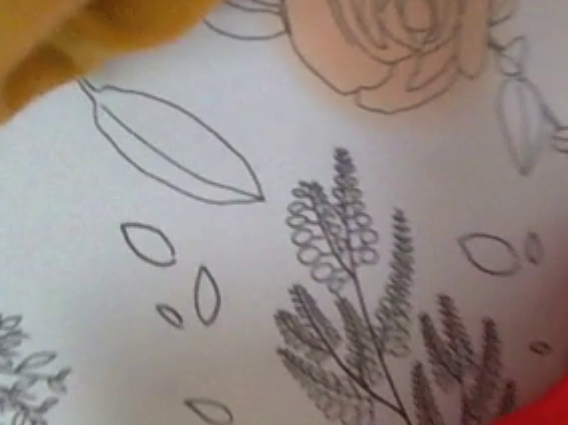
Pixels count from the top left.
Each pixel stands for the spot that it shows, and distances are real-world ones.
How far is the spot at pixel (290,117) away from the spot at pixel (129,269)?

25 millimetres.

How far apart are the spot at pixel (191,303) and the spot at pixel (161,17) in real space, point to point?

34 millimetres.

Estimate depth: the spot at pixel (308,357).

96 millimetres.

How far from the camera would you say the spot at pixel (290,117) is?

93 millimetres.

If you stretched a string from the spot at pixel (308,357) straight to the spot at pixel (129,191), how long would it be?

29 millimetres.

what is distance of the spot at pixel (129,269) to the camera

92 millimetres.

